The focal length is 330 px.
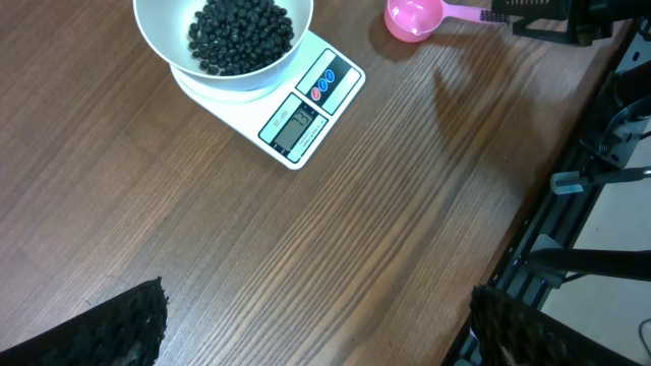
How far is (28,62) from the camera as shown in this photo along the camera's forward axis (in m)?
0.382

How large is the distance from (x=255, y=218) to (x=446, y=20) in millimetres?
364

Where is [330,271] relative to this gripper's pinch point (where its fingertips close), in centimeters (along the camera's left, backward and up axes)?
(-0.5, -28.2, -6.6)

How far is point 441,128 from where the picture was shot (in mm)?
420

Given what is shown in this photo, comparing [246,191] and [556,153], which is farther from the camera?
[556,153]

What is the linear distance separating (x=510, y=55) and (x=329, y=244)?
0.356 metres

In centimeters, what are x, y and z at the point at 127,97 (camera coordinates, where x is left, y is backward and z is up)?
(23.5, -38.7, 10.3)

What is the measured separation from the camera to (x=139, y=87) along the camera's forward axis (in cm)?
39.0

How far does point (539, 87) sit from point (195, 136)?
0.453 meters

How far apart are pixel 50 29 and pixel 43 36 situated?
11 mm

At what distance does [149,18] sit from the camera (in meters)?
0.307

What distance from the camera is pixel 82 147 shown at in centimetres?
37.3

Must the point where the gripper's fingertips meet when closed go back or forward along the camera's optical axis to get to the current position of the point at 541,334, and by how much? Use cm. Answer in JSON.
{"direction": "back", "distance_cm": 2.6}

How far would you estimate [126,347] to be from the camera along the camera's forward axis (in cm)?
8.0

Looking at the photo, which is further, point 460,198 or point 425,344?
point 460,198

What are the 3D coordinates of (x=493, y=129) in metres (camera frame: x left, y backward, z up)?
(-0.218, -0.427, 0.071)

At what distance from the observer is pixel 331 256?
38.0cm

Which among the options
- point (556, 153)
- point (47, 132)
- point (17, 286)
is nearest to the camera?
point (17, 286)

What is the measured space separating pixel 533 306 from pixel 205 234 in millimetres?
385

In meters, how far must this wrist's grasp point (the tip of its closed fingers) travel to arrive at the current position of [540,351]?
0.053

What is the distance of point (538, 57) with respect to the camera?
0.452 meters

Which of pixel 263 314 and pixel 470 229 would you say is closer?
pixel 263 314

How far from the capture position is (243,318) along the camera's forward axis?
360mm

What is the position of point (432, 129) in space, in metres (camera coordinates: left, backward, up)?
(-0.135, -0.418, 0.069)

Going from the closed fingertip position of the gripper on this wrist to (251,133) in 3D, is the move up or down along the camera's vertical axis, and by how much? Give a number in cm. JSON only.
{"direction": "up", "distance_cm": 9.0}

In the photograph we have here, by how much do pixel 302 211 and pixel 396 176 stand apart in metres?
0.122

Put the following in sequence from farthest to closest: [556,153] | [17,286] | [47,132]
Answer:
[556,153], [47,132], [17,286]
